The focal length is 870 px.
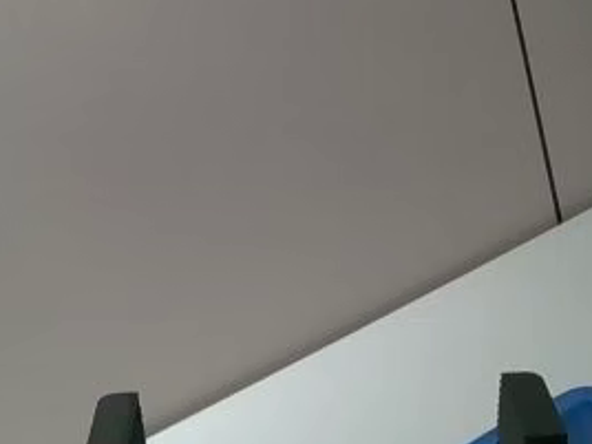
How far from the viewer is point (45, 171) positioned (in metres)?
0.525

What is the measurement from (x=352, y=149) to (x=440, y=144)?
7.3 centimetres

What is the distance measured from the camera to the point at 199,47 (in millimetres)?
543

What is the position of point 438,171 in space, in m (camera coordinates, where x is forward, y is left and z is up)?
(0.644, -0.104, 0.038)

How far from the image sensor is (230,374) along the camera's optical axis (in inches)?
24.33

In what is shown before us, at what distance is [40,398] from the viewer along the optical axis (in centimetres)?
56.5

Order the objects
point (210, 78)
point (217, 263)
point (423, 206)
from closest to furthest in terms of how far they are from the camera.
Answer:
point (210, 78) → point (217, 263) → point (423, 206)

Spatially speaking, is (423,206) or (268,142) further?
(423,206)

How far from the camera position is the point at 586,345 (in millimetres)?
556

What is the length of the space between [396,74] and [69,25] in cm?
22.9

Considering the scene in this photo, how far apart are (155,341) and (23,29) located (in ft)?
0.725

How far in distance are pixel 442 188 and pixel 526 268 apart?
0.274ft

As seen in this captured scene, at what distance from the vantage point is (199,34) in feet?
1.773

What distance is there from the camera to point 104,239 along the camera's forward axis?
553 millimetres

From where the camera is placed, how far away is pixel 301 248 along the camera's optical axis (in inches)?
24.19

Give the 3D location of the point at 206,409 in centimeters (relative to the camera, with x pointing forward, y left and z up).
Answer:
(60.3, 6.1, -12.5)

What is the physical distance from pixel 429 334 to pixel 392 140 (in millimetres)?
137

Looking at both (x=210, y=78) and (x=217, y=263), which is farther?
(x=217, y=263)

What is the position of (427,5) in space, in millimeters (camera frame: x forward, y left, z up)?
(602, -92, 152)

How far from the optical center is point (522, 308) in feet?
2.000

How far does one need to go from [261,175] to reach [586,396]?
259 millimetres

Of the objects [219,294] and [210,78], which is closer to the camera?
[210,78]

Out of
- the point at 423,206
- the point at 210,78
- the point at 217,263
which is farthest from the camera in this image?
the point at 423,206
